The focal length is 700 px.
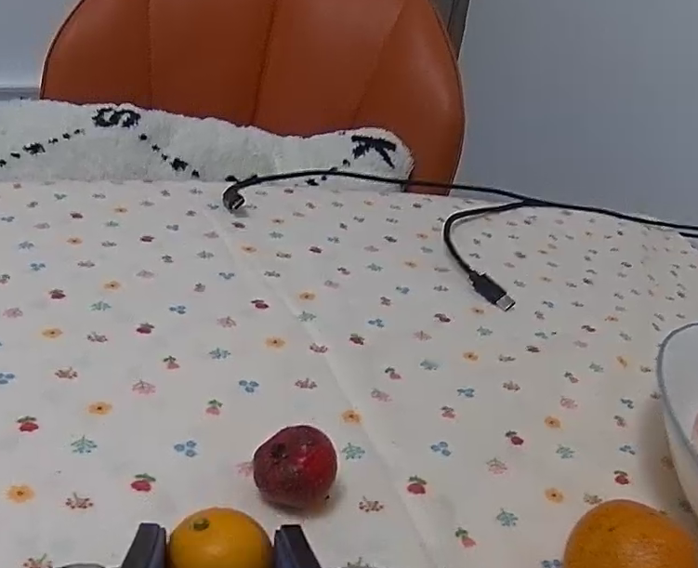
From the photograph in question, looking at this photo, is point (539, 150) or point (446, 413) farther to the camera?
point (539, 150)

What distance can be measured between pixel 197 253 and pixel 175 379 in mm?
107

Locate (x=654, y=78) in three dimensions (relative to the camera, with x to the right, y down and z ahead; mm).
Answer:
(575, -389, 1159)

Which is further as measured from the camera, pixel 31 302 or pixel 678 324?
pixel 678 324

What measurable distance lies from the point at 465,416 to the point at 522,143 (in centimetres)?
136.8

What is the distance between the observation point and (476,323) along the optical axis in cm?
33.6

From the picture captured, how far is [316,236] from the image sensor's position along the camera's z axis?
0.384m

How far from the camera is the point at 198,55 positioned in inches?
30.61

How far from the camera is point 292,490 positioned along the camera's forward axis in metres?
0.191

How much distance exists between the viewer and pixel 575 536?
18.2cm

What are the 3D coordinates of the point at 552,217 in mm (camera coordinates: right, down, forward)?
(158, -53, 520)

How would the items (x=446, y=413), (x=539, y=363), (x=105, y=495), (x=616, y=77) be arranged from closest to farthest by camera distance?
(x=105, y=495)
(x=446, y=413)
(x=539, y=363)
(x=616, y=77)

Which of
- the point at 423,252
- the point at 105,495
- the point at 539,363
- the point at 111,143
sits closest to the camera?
the point at 105,495

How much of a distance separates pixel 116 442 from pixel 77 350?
55 millimetres

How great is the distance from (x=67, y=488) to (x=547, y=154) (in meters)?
1.408

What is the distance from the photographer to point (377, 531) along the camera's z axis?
0.200m

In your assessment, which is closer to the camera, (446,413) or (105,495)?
(105,495)

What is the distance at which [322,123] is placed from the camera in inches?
31.61

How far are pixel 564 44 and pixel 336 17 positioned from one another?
792mm

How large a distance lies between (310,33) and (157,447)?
2.228 ft

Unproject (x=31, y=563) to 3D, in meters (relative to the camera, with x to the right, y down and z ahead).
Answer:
(-0.082, 0.073, 0.157)

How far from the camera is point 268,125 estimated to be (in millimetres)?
813

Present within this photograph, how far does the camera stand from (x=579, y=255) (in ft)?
1.526
